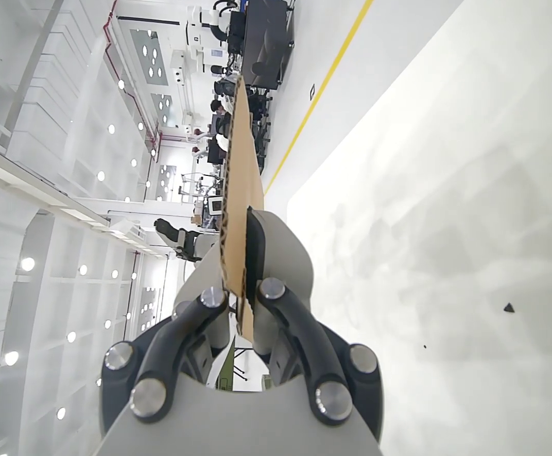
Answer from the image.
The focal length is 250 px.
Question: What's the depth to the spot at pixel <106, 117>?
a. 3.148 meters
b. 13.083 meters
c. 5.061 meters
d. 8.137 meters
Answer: c.

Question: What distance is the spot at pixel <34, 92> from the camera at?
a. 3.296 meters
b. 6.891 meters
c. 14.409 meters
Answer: a.

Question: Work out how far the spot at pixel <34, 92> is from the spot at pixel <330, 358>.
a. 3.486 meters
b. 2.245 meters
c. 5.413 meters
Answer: c.

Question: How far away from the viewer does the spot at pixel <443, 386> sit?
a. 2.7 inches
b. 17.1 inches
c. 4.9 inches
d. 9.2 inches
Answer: d.

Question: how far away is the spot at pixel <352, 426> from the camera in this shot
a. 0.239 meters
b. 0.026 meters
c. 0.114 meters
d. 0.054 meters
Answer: d.

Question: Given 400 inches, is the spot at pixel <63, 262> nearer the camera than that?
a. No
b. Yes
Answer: b.

